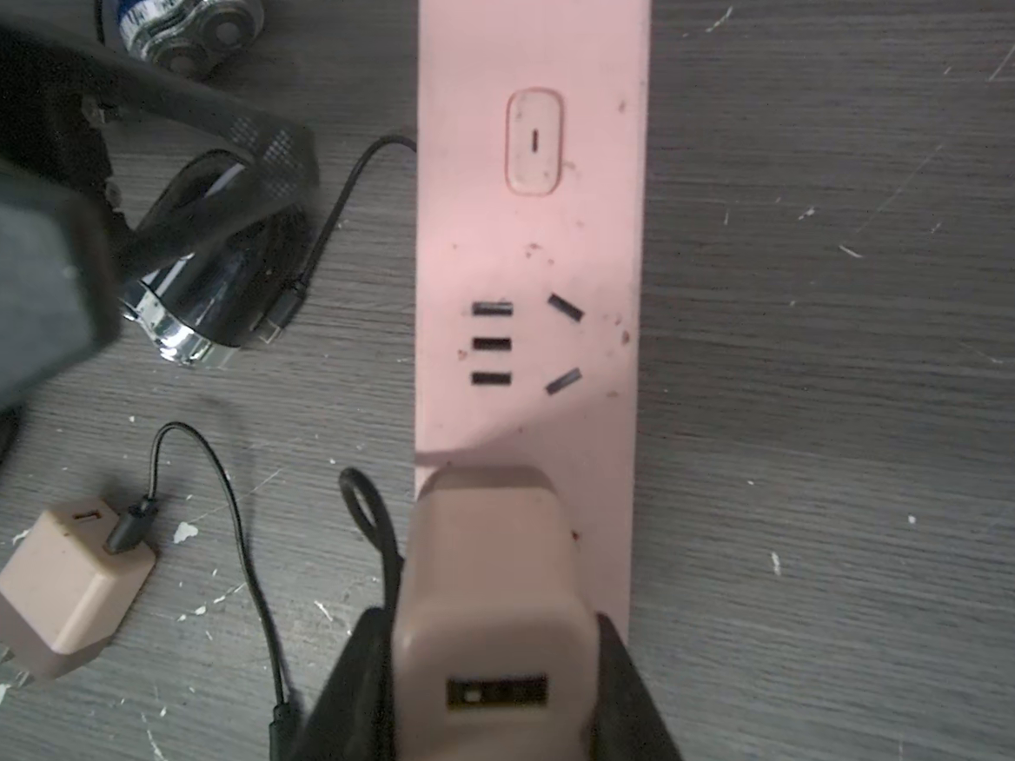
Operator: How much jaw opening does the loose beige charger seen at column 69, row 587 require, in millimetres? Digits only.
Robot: 46
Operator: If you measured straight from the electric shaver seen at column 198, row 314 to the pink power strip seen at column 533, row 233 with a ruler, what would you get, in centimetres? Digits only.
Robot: 15.2
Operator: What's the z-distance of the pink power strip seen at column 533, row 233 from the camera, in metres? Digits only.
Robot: 0.105
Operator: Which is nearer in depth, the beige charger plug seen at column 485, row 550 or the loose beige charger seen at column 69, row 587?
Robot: beige charger plug
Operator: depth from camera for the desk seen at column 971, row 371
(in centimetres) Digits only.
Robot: 18.1
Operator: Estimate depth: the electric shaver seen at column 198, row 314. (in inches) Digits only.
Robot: 8.1
